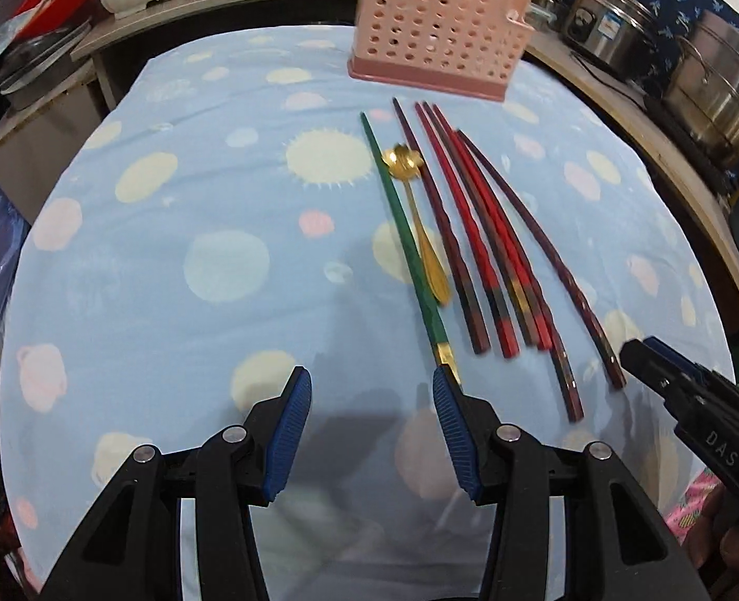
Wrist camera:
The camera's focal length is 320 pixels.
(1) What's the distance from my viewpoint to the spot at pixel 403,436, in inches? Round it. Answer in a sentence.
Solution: The spot at pixel 403,436 is at a depth of 5 inches.
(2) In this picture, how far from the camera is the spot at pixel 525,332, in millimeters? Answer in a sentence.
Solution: The spot at pixel 525,332 lies at roughly 164 millimeters from the camera.
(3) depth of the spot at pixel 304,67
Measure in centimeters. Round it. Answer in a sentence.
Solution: From the viewpoint of this photo, the spot at pixel 304,67 is 27 centimeters away.
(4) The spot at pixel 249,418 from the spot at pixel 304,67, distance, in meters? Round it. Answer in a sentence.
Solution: Taking depth into account, the spot at pixel 249,418 and the spot at pixel 304,67 are 0.34 meters apart.
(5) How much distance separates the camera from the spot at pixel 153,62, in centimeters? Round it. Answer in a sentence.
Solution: The range from the camera to the spot at pixel 153,62 is 30 centimeters.
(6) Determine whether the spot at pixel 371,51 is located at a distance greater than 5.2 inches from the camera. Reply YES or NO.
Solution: YES.
